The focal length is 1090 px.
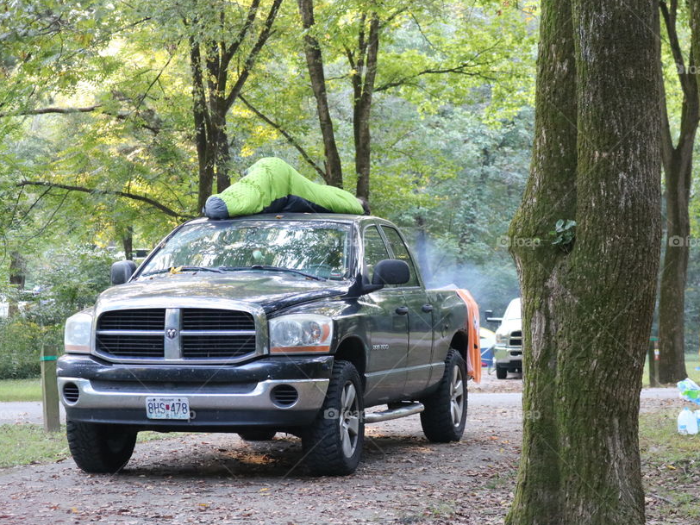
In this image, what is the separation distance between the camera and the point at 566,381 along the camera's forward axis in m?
5.47

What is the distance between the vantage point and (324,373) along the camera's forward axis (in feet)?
26.9

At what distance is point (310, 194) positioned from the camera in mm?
10681

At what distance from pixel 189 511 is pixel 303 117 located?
20010 mm

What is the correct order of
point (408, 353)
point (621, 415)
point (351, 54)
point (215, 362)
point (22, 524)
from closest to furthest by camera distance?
1. point (621, 415)
2. point (22, 524)
3. point (215, 362)
4. point (408, 353)
5. point (351, 54)

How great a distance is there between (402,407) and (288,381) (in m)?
2.60

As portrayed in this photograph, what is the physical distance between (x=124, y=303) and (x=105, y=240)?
884 inches

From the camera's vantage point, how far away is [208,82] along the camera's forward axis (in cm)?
2191

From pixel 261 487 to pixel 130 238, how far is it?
2390 centimetres

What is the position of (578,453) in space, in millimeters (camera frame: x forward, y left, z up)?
(5446, -1134, -949)

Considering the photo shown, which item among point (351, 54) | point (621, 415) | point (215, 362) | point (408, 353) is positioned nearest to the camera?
point (621, 415)

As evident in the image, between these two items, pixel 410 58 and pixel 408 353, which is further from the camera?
pixel 410 58

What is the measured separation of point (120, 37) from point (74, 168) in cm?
503

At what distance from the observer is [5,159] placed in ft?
80.8

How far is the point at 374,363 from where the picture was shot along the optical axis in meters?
9.27

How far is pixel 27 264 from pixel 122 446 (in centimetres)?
3373

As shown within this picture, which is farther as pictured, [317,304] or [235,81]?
[235,81]

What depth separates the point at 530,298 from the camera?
5.72 meters

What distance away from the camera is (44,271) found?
3715 centimetres

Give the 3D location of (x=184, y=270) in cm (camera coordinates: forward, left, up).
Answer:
(942, 143, -7)

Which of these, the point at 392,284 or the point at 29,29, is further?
the point at 29,29

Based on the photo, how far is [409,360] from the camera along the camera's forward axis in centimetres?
1018

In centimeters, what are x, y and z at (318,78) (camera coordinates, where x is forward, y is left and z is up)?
(2136, 62, 360)
